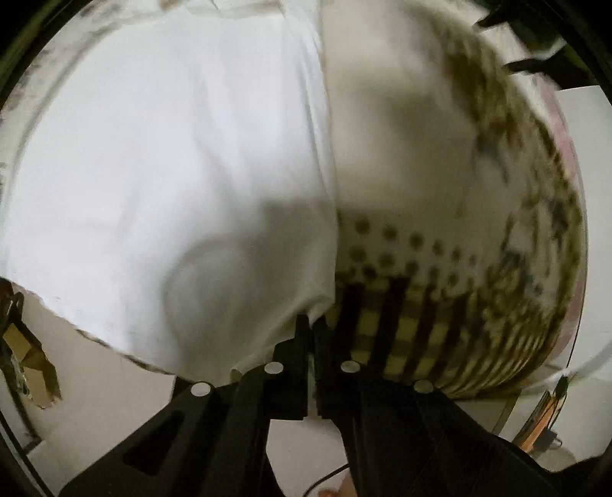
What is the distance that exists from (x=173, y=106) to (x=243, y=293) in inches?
5.20

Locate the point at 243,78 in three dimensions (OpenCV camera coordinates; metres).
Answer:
(-0.041, -0.118, 0.116)

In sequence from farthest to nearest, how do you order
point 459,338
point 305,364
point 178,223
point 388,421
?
point 459,338 > point 178,223 > point 305,364 > point 388,421

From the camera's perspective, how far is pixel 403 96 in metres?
0.135

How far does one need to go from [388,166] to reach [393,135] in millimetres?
25

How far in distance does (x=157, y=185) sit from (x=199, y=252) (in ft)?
0.170

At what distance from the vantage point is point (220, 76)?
0.373 ft

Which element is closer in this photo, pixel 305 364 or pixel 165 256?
pixel 305 364

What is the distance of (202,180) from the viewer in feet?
0.394

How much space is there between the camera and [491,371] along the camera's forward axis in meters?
0.158

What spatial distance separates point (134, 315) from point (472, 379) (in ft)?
0.947

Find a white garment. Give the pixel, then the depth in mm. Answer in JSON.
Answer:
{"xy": [161, 172], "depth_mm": 116}

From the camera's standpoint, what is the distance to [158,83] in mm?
108

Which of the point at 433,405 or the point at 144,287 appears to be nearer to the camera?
the point at 433,405

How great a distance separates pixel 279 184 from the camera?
126mm

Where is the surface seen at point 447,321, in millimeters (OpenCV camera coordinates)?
(106, 47, 149)

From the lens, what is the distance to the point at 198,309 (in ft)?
0.417

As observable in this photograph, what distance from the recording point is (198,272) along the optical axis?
0.126m
